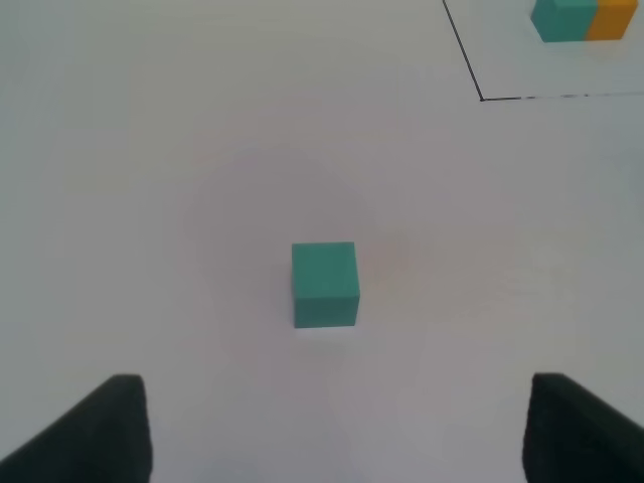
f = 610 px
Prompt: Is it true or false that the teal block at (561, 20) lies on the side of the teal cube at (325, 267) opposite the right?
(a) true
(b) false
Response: b

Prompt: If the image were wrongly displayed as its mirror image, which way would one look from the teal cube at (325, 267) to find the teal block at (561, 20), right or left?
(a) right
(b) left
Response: b

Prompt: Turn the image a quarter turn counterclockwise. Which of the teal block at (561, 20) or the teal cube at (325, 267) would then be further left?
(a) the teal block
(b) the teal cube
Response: a

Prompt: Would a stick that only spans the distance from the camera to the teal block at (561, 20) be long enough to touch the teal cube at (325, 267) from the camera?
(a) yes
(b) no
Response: a

